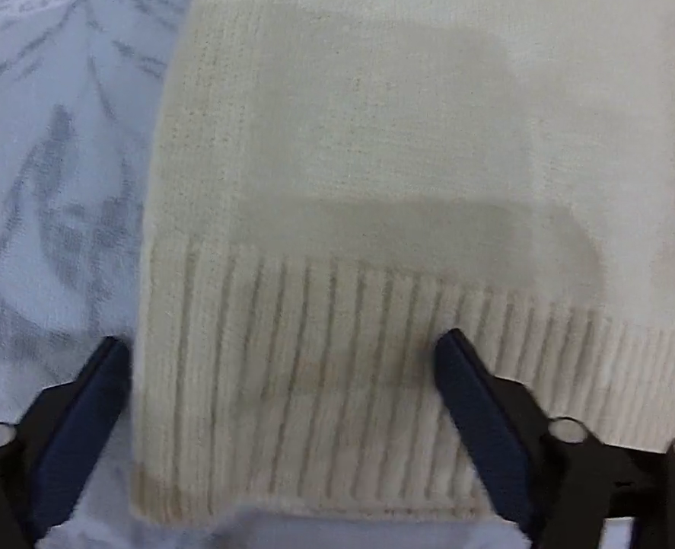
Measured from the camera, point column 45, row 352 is 4 in away.
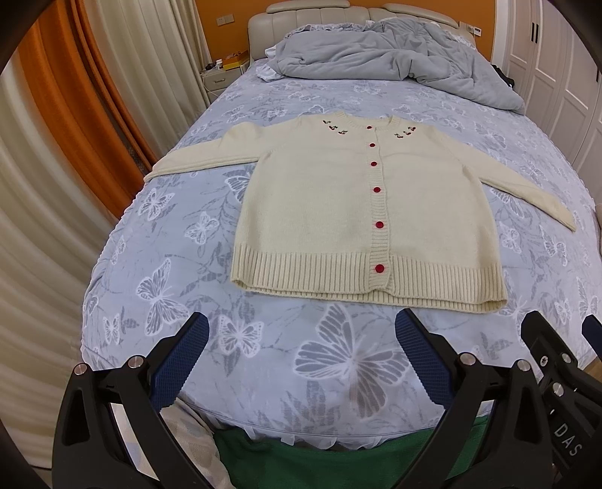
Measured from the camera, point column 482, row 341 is 9 in away.
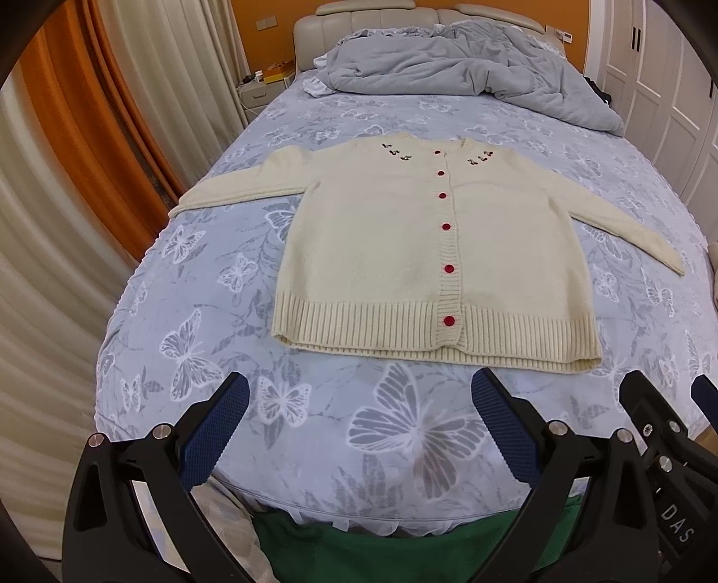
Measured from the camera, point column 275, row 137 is 27 in away.
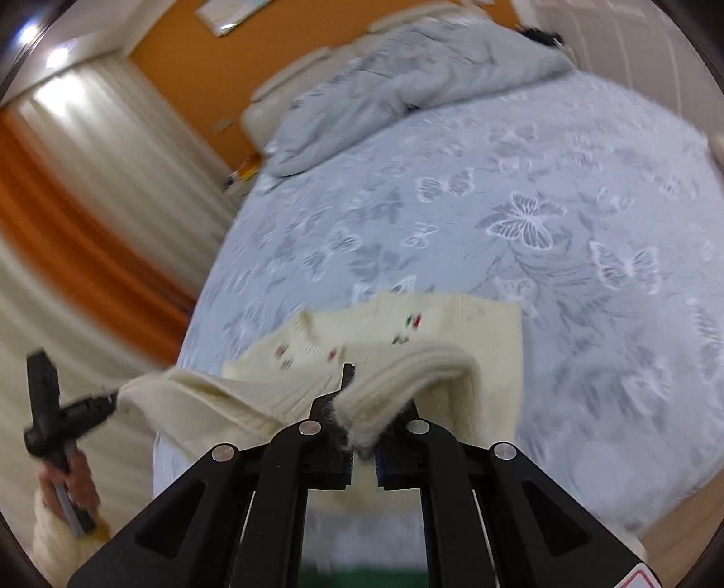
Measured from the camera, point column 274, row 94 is 56 in away.
